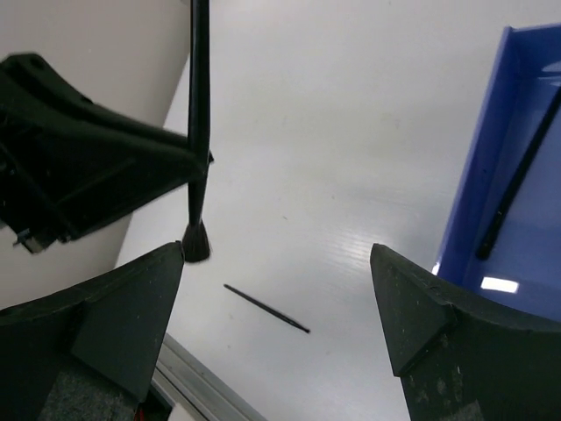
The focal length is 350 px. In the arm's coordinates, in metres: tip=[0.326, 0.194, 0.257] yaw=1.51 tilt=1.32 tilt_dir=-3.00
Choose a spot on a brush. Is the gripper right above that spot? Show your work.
Brush: pixel (195, 243)
Going straight down, the gripper lands at: (443, 301)
Gap right in the picture ≈ -0.085 m
Gap up in the picture ≈ 0.023 m
Picture right, in the arm's axes = (cos(yaw), sin(yaw)) = (cos(1.51), sin(1.51)) = (0.061, 0.998)
Picture up, in the arm's axes = (-sin(yaw), cos(yaw)) = (-0.998, 0.061)
Move = gap right × picture right + gap up × picture up = -0.085 × (0.061, 0.998) + 0.023 × (-0.998, 0.061) = (-0.028, -0.083) m
Target = tip + move = (0.326, 0.194) + (-0.028, -0.083) = (0.298, 0.111) m
Length of the move = √((-0.028)² + (-0.083)²) = 0.088 m
Lined up (within 0.02 m)? 0.088 ≥ 0.02, so no
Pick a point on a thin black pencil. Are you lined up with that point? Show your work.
Thin black pencil: pixel (259, 304)
Going straight down, the gripper lands at: (443, 301)
Gap right in the picture ≈ -0.232 m
Gap up in the picture ≈ 0.012 m
Picture right, in the arm's axes = (cos(yaw), sin(yaw)) = (cos(1.51), sin(1.51)) = (0.061, 0.998)
Picture up, in the arm's axes = (-sin(yaw), cos(yaw)) = (-0.998, 0.061)
Move = gap right × picture right + gap up × picture up = -0.232 × (0.061, 0.998) + 0.012 × (-0.998, 0.061) = (-0.026, -0.231) m
Target = tip + move = (0.326, 0.194) + (-0.026, -0.231) = (0.300, -0.037) m
Length of the move = √((-0.026)² + (-0.231)²) = 0.232 m
Lined up (within 0.02 m)? 0.232 ≥ 0.02, so no
